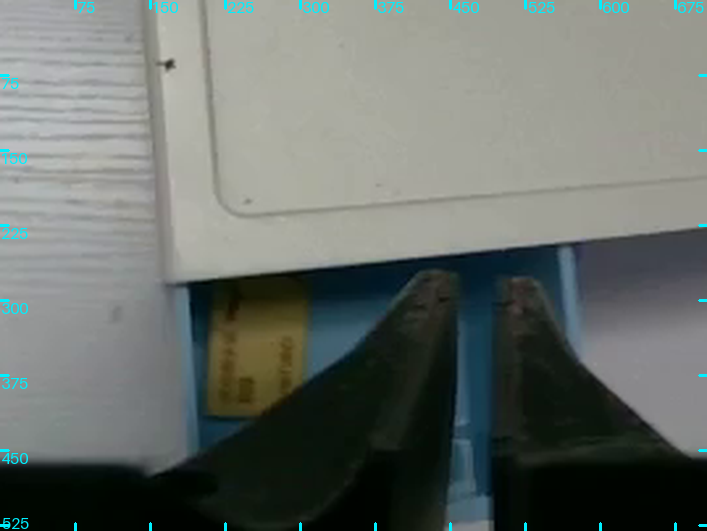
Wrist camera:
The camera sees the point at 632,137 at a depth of 19.4 centimeters.
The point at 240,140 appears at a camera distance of 18.1 centimeters.
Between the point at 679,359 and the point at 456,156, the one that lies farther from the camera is the point at 679,359.
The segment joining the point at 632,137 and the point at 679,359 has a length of 19.5 centimeters.
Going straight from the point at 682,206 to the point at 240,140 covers 8.5 centimeters.
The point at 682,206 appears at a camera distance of 19.5 centimeters.
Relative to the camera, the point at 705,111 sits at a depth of 19.7 centimeters.
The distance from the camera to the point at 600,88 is 19.3 centimeters.
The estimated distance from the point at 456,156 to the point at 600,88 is 3.3 centimeters.
